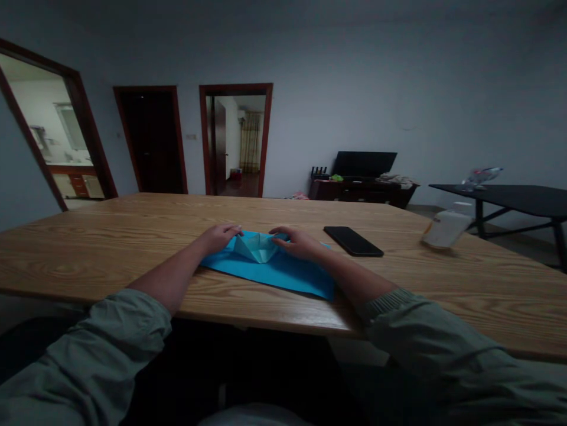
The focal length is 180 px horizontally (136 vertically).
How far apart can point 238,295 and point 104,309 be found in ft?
0.620

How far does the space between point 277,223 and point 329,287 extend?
319mm

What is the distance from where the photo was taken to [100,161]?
1.693 metres

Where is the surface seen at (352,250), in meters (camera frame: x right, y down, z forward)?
(0.163, 0.121, 0.509)

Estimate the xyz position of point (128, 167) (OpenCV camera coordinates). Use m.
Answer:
(-2.110, -0.825, 2.116)

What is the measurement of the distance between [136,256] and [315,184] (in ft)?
7.791

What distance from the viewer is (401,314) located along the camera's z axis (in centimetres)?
27.0

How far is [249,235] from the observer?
0.428 m

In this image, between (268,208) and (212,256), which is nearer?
(212,256)

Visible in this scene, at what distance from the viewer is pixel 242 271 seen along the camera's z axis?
1.202ft

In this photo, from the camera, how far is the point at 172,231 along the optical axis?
485mm

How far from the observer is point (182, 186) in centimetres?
241.9

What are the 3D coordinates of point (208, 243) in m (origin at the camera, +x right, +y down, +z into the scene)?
(-0.140, 0.078, 0.328)

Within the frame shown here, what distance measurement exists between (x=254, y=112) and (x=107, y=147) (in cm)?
379.8

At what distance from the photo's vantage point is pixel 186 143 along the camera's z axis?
2.119 metres

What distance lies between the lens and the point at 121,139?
6.288ft

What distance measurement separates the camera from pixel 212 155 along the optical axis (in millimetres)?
2406

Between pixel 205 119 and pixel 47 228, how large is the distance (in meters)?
2.420

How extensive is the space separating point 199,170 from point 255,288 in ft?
8.161
